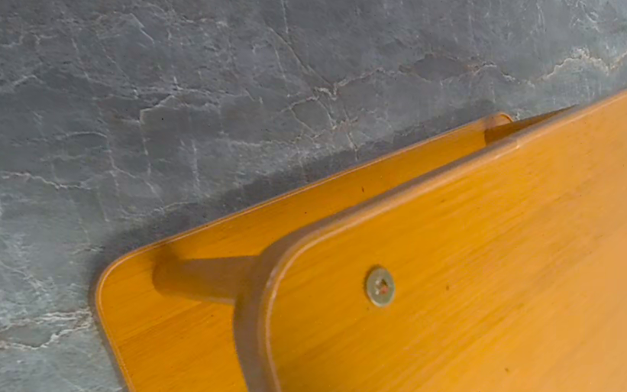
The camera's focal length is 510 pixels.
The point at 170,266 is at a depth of 202 mm.
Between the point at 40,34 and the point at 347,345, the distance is 178 mm.
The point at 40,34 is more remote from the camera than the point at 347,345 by 112 mm.
